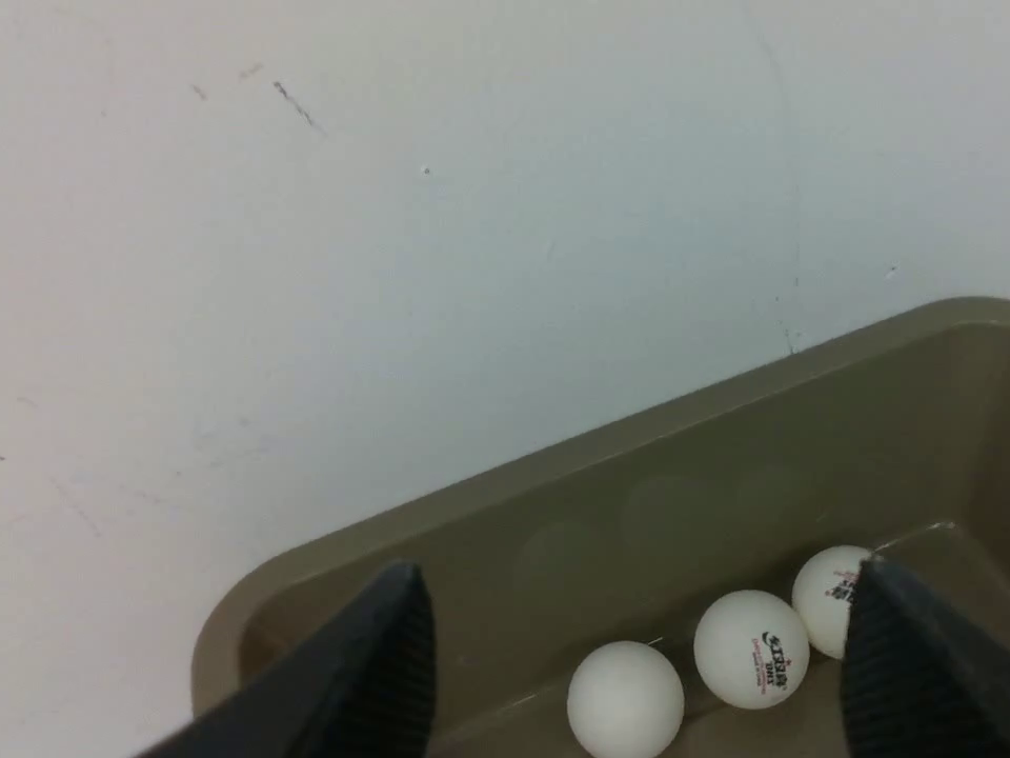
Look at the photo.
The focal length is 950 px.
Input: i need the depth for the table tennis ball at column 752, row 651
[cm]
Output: 31.0 centimeters
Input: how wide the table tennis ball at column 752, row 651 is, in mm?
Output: 38 millimeters
